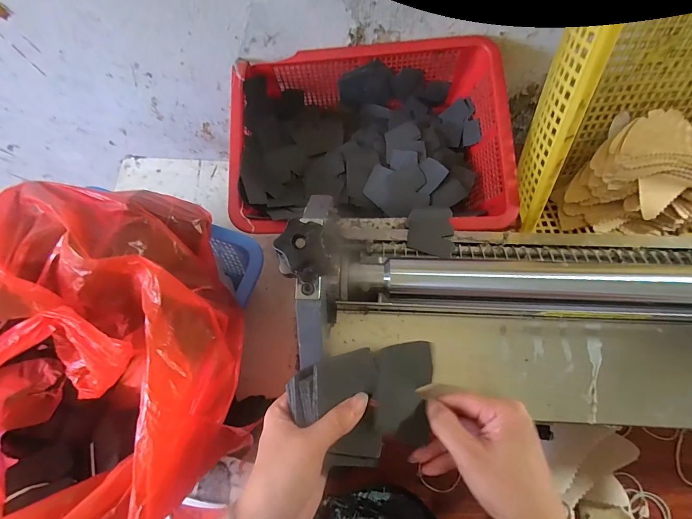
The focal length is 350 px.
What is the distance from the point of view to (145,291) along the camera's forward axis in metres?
0.313

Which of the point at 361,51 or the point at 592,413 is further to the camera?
the point at 361,51

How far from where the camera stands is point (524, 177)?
52.9 cm

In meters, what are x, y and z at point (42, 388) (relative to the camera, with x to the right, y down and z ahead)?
(-0.340, 0.145, 0.394)

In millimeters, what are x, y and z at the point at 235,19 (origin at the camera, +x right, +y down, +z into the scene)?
(-154, -333, 487)

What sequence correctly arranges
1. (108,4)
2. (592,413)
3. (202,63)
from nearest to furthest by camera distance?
(592,413) < (108,4) < (202,63)

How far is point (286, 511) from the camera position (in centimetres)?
24.4

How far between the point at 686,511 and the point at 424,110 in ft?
2.275

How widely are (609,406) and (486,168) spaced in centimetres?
33.9

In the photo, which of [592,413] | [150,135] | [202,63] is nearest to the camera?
[592,413]

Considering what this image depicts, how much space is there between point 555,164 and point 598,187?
0.570 feet

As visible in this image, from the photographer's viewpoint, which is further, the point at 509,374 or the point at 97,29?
the point at 97,29

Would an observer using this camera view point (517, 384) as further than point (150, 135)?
No

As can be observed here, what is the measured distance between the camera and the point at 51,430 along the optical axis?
391 millimetres

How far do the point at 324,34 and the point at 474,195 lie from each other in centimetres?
33.1

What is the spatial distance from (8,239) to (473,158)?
609 mm

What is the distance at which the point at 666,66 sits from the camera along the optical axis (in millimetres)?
479

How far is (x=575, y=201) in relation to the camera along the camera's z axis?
22.08 inches

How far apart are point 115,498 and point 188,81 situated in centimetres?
58.6

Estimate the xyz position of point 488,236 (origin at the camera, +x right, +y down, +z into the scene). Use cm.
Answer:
(17.9, -2.9, 44.2)

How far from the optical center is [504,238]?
0.438 metres

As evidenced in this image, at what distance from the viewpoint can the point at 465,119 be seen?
1.856 feet

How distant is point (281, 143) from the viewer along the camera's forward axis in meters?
0.575
